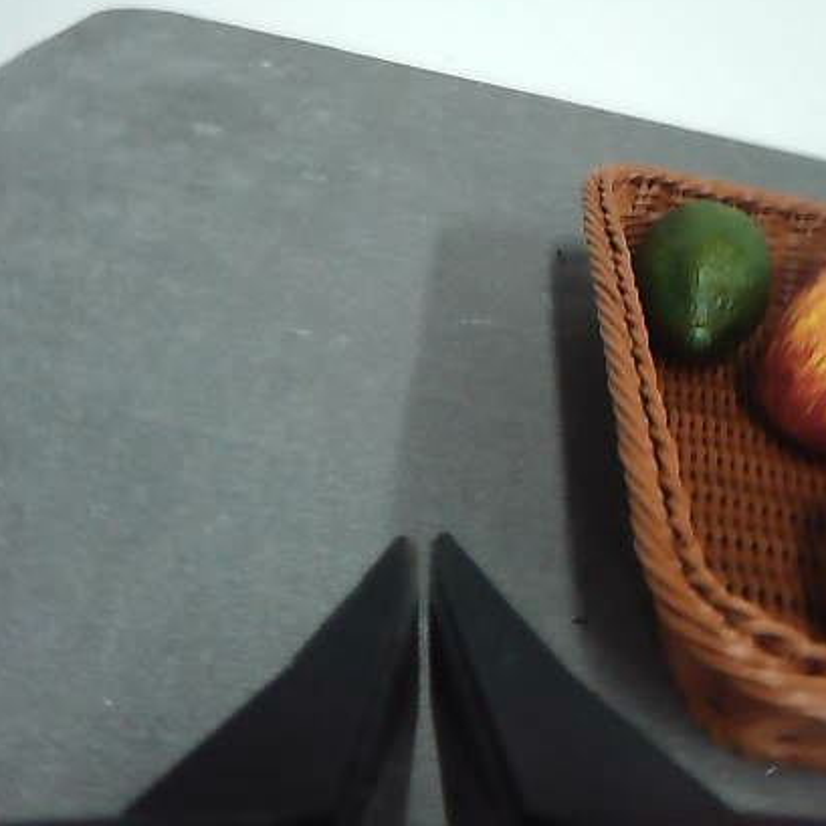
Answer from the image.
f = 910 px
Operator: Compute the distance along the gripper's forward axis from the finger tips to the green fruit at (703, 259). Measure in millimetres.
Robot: 251
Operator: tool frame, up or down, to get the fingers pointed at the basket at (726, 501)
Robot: down
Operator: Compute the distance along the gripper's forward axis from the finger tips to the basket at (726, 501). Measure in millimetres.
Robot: 174
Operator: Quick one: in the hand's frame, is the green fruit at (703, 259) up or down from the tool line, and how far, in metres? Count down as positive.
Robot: 0.026
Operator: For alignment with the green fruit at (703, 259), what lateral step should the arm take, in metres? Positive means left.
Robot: -0.110
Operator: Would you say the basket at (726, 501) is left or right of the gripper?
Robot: right
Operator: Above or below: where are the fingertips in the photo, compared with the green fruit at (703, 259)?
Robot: below
